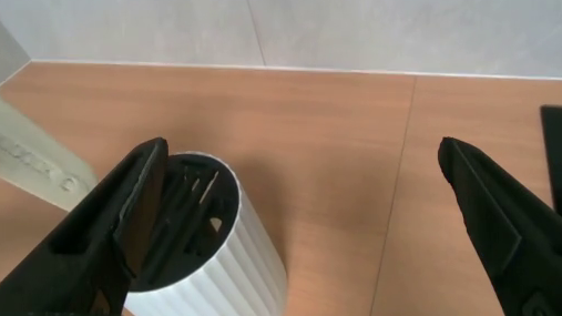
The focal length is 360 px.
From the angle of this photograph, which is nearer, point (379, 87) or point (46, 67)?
point (379, 87)

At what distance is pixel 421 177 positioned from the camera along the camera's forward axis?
1.738 feet

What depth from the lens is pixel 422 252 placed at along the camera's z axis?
45.4 centimetres

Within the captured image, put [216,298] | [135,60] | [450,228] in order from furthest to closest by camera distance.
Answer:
[135,60] → [450,228] → [216,298]

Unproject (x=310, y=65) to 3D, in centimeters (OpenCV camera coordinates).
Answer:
(5.8, -18.0, 71.2)

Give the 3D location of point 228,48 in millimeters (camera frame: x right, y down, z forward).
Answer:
(-109, -228, 751)

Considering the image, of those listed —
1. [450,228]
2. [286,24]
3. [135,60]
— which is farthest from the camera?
[135,60]

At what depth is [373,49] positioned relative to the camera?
2.089ft

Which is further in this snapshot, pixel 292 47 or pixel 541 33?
pixel 292 47

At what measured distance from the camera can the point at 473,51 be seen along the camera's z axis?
0.58 m

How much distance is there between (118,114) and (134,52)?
0.518 ft

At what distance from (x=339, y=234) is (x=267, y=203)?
0.403 feet

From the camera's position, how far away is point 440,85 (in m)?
0.64

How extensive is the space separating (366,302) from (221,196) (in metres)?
0.23

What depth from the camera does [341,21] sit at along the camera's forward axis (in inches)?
24.43

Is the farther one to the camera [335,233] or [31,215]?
[31,215]

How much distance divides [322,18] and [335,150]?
23.1cm

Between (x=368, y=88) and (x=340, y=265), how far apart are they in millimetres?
348

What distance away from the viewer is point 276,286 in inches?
16.04

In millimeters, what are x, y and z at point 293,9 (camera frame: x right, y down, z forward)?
(21, -261, 635)

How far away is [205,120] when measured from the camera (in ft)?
2.43

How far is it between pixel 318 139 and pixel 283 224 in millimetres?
176

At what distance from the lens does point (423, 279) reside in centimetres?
43.1
